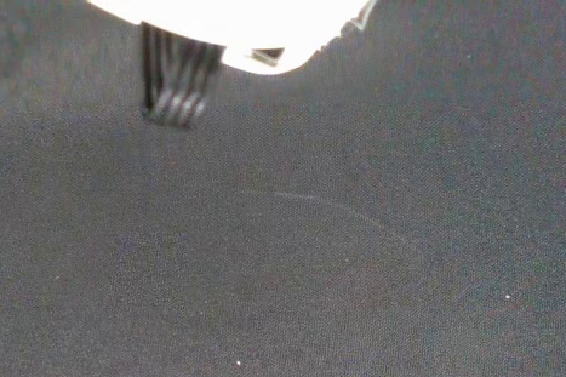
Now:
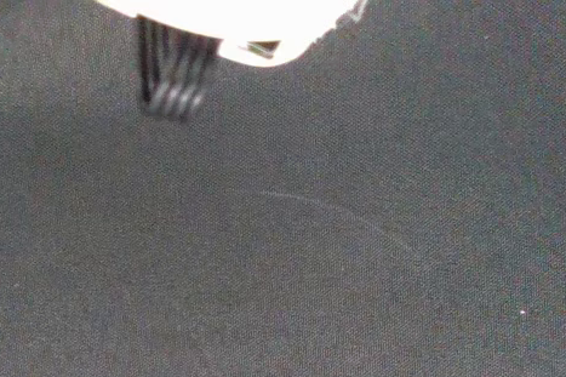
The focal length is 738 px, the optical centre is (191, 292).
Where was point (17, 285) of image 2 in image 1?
[58, 277]
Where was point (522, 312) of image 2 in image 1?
[508, 296]
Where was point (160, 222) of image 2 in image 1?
[185, 220]
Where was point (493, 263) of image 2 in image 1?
[481, 253]
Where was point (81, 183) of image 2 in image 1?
[115, 187]
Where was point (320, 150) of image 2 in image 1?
[325, 156]
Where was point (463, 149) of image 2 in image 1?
[451, 153]
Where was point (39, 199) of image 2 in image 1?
[78, 201]
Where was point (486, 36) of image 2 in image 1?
[468, 55]
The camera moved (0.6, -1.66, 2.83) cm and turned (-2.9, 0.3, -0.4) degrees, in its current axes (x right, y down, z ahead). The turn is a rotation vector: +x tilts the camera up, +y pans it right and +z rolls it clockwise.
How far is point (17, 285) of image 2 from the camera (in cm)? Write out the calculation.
In image 1: (58, 277)
Lens distortion: small
With the camera's turn undone = (58, 277) rotated by (2.9, -0.3, 0.4) degrees = (54, 239)
Parallax in y = 239 - 285 = -46 px
Pixels from centre = 239 - 292 = -53 px
Depth = (focal length * move down - pixels from centre * move ahead) / parallax = (738 * (-1.66) - (-53) * 2.83) / (-46) = (-1225.08 - (-149.99)) / (-46) = -1075.09 / (-46) = 23.4 cm
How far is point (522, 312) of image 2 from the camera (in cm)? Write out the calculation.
In image 1: (508, 296)
Lens distortion: small
With the camera's turn undone = (508, 296) rotated by (2.9, -0.3, 0.4) degrees = (504, 261)
Parallax in y = 261 - 312 = -51 px
Pixels from centre = 261 - 292 = -31 px
Depth = (focal length * move down - pixels from centre * move ahead) / parallax = (738 * (-1.66) - (-31) * 2.83) / (-51) = (-1225.08 - (-87.73)) / (-51) = -1137.35 / (-51) = 22.3 cm
